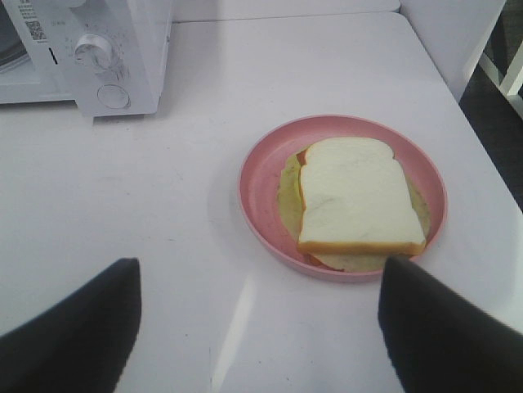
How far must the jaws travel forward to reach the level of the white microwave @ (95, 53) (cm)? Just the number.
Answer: 34.6
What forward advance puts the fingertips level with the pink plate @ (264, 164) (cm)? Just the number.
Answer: 33.6
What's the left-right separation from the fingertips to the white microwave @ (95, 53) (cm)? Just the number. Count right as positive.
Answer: -16.5
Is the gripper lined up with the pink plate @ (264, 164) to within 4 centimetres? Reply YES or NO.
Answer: NO
